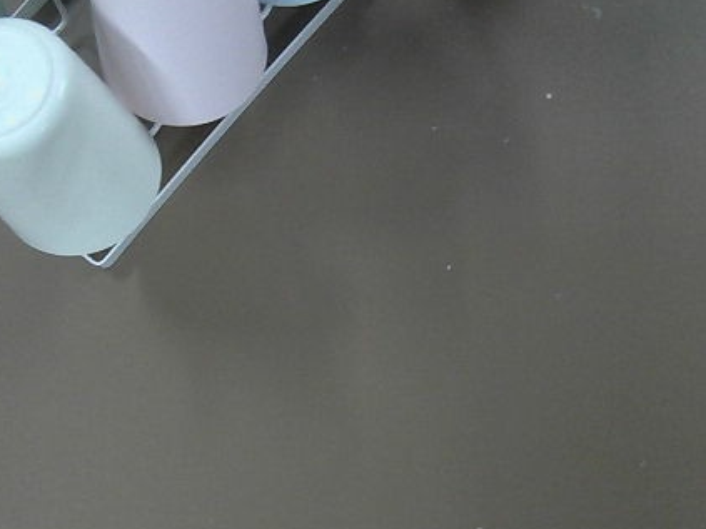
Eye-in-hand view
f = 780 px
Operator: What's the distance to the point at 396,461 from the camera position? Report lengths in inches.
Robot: about 15.9 inches
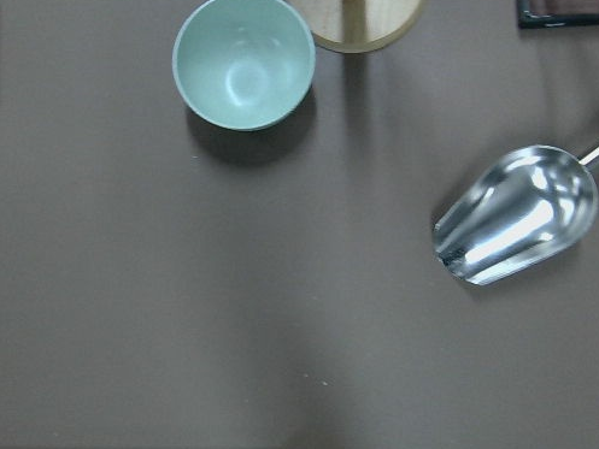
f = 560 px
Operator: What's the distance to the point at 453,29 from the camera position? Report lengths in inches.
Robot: about 22.5 inches
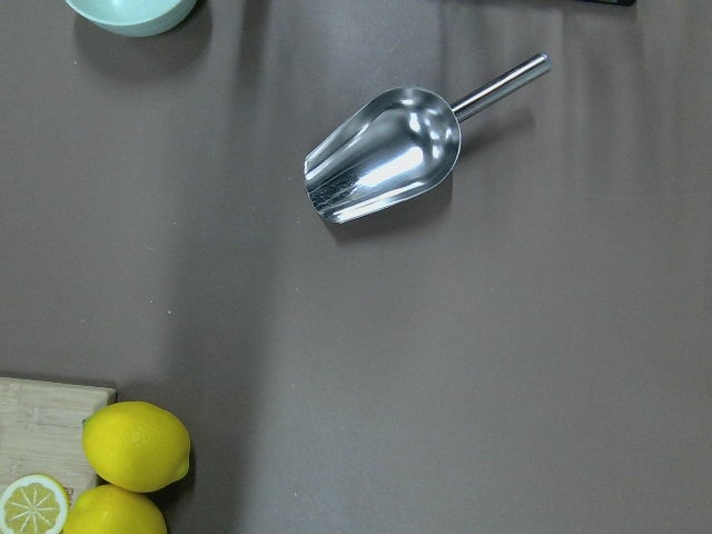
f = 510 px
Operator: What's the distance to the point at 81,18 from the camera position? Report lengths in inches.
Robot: about 20.0 inches
